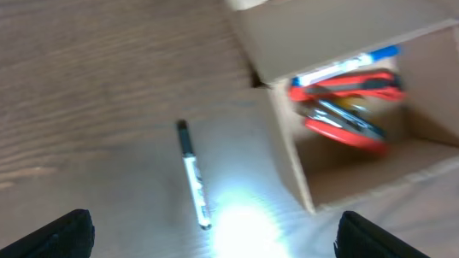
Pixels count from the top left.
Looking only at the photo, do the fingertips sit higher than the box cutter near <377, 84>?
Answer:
No
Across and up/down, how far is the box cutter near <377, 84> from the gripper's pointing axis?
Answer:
210 mm to the right; 32 mm down
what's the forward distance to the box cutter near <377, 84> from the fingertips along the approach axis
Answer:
Approx. 267 mm
